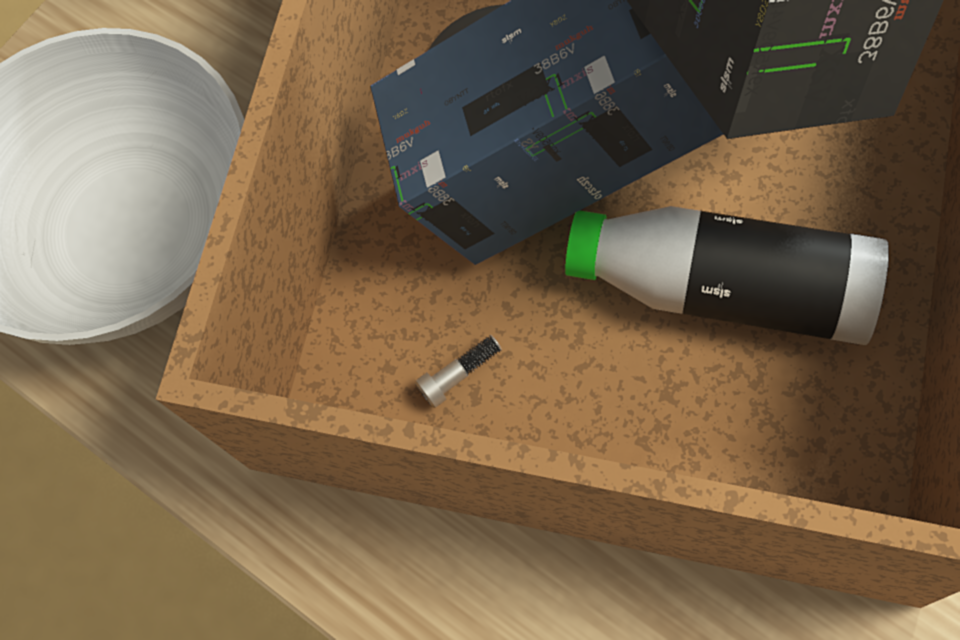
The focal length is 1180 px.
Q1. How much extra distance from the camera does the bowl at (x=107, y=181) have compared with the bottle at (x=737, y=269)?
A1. ~0.098 meters

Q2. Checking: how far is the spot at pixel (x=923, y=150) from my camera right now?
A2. ~0.561 meters

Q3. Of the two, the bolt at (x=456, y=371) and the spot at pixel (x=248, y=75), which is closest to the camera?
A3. the bolt at (x=456, y=371)

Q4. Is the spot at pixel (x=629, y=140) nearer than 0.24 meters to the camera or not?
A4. no

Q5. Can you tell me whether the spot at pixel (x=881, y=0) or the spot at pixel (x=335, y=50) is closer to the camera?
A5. the spot at pixel (x=881, y=0)

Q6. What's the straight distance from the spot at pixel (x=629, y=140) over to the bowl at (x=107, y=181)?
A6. ~0.273 meters

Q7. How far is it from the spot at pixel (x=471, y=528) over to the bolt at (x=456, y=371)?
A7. ~0.070 meters

